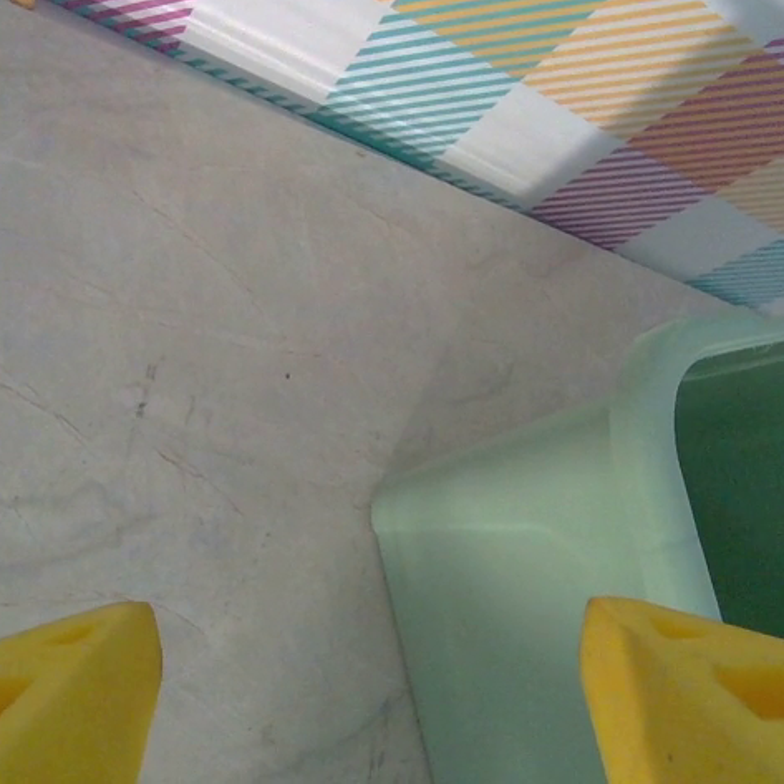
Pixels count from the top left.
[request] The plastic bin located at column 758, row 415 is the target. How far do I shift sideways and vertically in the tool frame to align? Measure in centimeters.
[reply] Right by 22.8 cm and down by 10.6 cm
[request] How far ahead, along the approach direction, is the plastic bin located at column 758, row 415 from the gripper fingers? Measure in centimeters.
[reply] ~26.0 cm
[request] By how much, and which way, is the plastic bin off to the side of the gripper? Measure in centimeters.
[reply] Right by 22.8 cm
